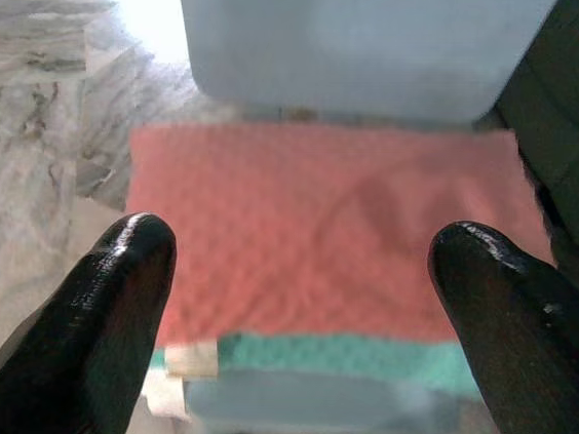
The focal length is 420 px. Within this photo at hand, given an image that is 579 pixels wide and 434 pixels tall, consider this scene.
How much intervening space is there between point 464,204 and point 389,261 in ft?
0.321

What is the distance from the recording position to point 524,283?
73mm

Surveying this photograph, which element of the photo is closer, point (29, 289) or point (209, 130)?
point (209, 130)

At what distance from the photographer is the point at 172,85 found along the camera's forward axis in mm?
1208

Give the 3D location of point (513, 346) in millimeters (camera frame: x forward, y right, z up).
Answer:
(73, 39, -22)

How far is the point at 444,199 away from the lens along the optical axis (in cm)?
38.9

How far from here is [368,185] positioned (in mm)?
382

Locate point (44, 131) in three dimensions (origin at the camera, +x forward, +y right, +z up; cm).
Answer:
(104.4, -62.5, 21.8)

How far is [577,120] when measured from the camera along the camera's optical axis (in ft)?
2.909

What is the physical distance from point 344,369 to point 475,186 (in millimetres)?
221

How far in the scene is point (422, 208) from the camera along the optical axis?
0.379 meters

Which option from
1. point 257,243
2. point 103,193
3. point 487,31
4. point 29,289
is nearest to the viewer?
point 257,243

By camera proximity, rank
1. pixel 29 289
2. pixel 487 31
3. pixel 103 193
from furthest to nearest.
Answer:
1. pixel 103 193
2. pixel 29 289
3. pixel 487 31

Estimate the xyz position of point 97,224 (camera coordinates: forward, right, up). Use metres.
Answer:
(0.889, -0.414, -0.016)

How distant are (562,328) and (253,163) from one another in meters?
0.342

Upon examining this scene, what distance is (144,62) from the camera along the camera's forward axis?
4.160 feet

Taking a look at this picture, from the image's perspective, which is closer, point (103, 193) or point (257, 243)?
point (257, 243)

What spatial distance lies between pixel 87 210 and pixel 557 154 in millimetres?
1061

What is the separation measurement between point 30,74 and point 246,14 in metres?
1.075

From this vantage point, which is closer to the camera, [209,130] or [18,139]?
[209,130]

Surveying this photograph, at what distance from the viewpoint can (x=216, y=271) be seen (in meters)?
0.345

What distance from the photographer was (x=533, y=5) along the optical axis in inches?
15.94

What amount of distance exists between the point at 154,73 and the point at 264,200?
1.042 meters
